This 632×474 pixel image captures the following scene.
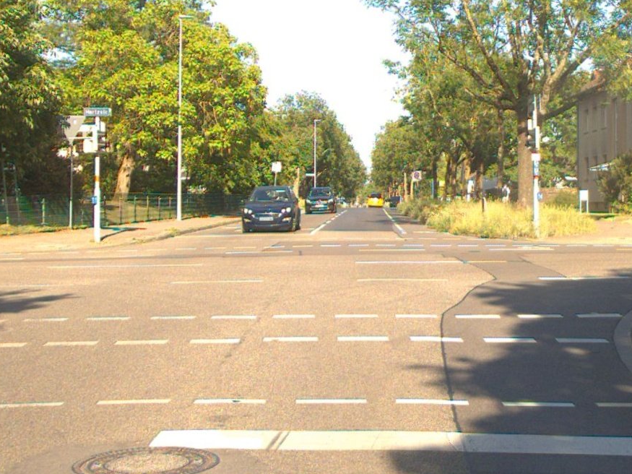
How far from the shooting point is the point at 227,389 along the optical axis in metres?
8.70

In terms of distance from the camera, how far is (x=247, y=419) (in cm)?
755

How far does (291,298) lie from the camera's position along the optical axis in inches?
602

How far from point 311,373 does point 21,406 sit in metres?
2.28

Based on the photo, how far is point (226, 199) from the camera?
7108 cm

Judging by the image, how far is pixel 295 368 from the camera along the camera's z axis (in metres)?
9.51

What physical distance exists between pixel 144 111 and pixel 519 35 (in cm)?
1866

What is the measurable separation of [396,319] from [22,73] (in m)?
21.7

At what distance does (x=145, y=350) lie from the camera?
10887 mm

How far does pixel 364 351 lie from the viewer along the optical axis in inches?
412

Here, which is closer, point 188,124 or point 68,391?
point 68,391

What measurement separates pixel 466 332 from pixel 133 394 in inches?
165

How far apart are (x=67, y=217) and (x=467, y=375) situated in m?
33.9

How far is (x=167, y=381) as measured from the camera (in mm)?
9051

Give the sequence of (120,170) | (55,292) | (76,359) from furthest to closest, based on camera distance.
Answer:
(120,170), (55,292), (76,359)

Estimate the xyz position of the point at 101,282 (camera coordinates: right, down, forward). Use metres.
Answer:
(-3.45, 0.68, 19.22)

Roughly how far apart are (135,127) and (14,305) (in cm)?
4022

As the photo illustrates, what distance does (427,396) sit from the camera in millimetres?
8355

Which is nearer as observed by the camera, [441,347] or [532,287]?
[441,347]

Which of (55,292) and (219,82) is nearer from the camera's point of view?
(55,292)

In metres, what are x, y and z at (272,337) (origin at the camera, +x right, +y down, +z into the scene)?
(-0.42, 0.93, 11.47)

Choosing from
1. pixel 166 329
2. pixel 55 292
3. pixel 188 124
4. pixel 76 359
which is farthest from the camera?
pixel 188 124

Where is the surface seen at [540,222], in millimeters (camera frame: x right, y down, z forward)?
(6328, -374, 32577)
